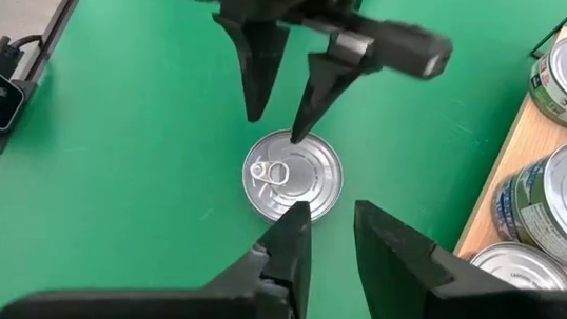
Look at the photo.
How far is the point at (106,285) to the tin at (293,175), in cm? My estimate is 17.8 centimeters.
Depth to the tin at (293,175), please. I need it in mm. 285 millimeters.
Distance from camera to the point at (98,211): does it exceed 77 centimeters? No.
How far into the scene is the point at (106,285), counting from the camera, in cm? I'd estimate 28.7 centimeters.
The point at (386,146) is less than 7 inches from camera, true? No.
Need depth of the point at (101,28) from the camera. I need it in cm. Approximately 38.4 centimeters.
